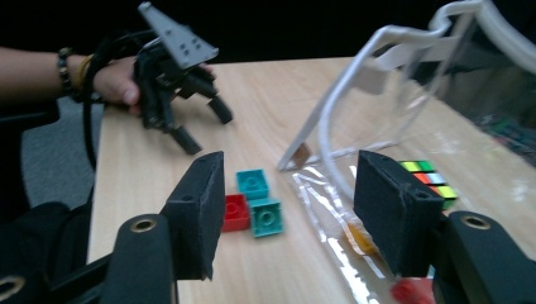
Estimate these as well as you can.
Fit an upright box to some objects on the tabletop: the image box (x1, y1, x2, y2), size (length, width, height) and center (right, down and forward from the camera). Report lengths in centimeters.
teal toy block: [248, 198, 283, 237]; [3.6, 3.1, 3.1]; [-0.4, 6.6, 28.3] cm

